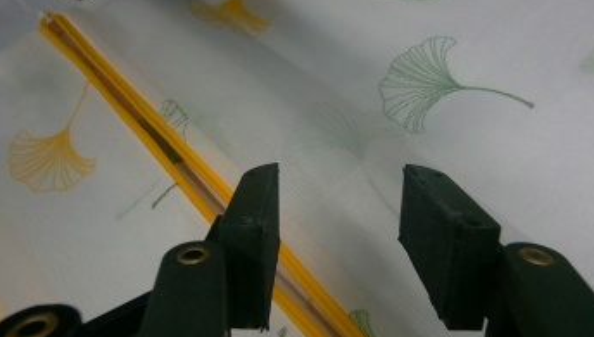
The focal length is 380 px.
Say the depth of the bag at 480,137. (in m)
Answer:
0.150 m.
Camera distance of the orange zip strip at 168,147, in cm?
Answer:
17.3 cm.
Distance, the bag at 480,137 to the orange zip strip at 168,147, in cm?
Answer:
13.6 cm.
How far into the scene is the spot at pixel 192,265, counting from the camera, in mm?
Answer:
66 mm.
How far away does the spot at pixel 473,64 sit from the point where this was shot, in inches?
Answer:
6.6 in.
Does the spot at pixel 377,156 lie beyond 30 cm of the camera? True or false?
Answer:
False.
